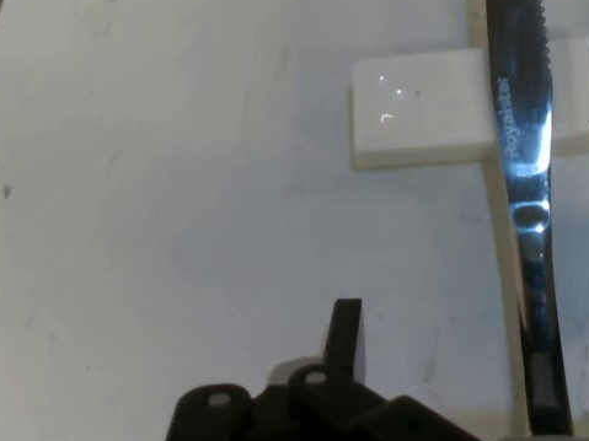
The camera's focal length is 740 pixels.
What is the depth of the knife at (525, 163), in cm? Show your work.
Actual size ≈ 1.4 cm
Opposite edges: (502, 166), (549, 162)
Size in the image = √((549 − 502)² + (166 − 162)²) = 47 px
Depth = focal length × actual size / size in the image = 740 × 1.4 / 47 = 22.0 cm
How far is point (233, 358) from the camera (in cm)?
23.9
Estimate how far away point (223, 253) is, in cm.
24.8
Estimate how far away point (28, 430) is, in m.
0.245
